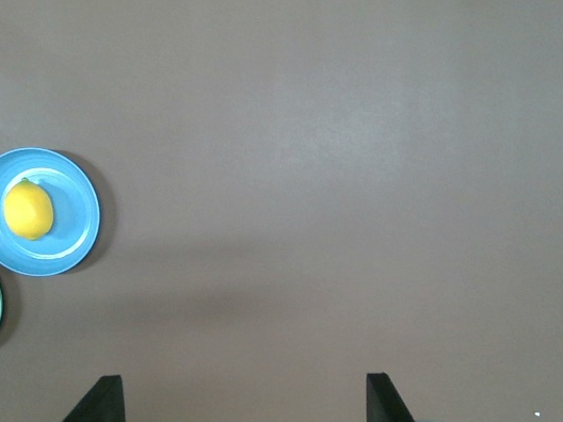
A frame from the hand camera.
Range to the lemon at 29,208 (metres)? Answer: 0.588 metres
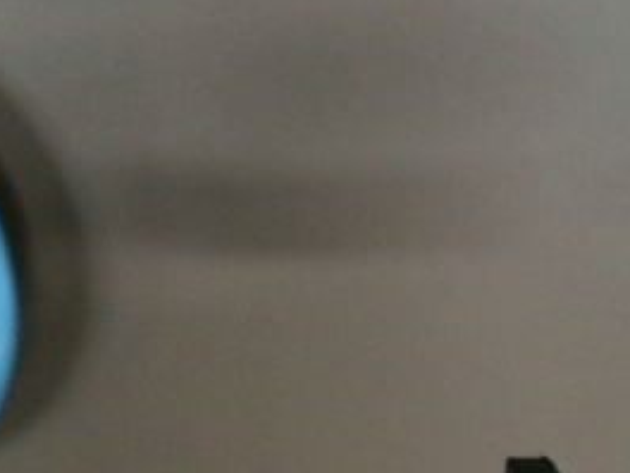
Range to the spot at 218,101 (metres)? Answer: 0.315 metres
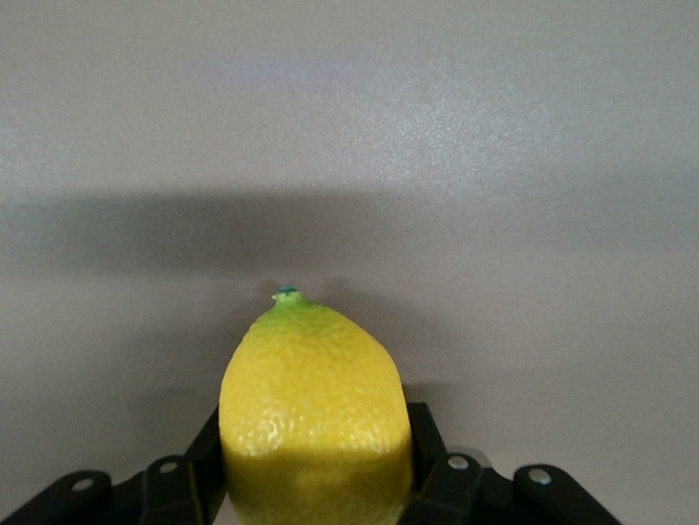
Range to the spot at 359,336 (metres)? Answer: 0.133 metres
